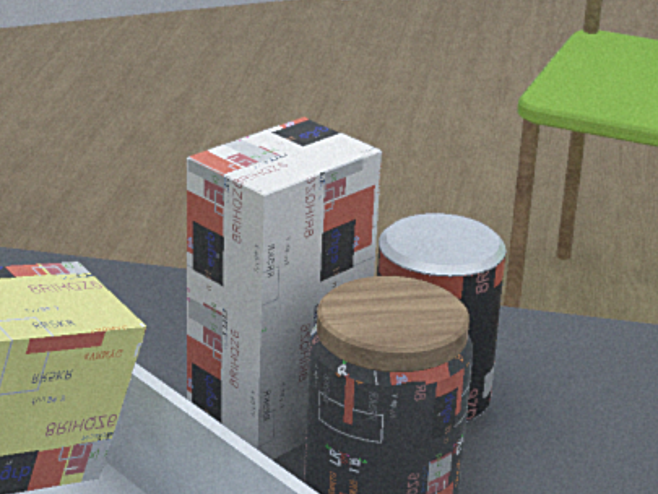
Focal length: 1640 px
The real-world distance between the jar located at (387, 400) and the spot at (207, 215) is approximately 14.5 cm.
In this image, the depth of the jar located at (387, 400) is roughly 84.5 cm.
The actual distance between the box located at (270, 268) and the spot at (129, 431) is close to 12.0 cm.
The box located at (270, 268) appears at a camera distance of 87.9 cm.
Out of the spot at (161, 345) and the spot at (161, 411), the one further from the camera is the spot at (161, 345).
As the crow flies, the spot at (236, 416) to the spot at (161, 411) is 7.7 cm.
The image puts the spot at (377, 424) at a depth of 85.2 cm.
